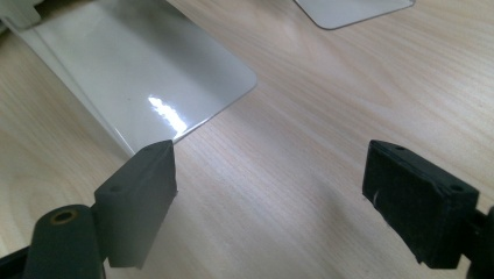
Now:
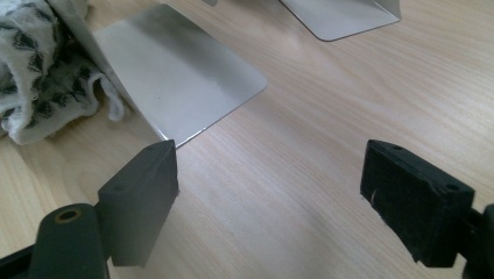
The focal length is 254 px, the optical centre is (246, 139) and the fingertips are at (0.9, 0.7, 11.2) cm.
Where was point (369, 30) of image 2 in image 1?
[378, 16]
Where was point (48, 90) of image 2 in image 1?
out of view
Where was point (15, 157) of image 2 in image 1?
out of view
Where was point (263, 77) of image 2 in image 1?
[253, 73]
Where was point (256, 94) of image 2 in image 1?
[243, 95]
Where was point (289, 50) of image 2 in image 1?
[284, 40]
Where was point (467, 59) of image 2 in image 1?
[490, 52]
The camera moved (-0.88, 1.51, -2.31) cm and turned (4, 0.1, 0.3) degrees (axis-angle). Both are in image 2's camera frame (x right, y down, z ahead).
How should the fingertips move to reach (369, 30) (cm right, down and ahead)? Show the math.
In image 1: (378, 16)
Lens distortion: small
Without the rotation = (378, 16) rotated by (-4, -0.1, -0.3) degrees = (373, 37)
Shift in y = 37 - 30 = 7 px, too small to triangulate
Depth by eye ≈ 21.7 cm
Right of the camera = (x - centre x) × depth / focal length = (369 - 246) × 21.7 / 254 = 10.5 cm
Down from the camera = (y - centre y) × depth / focal length = (30 - 139) × 21.7 / 254 = -9.3 cm
Offset = (right, down, depth) - fingertips = (10.5, -9.3, 21.7) - (0.9, 0.7, 11.2) = (9.6, -10.0, 10.5) cm
Between the fingers? no
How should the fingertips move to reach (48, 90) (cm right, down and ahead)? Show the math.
In image 1: out of view, so can't triangulate
Depth by eye ≈ 15.2 cm
Right of the camera ≈ -12.0 cm
Down from the camera ≈ -3.0 cm
Offset = (right, down, depth) - fingertips = (-12.0, -3.0, 15.2) - (0.9, 0.7, 11.2) = (-12.9, -3.7, 4.0) cm
Between the fingers? no
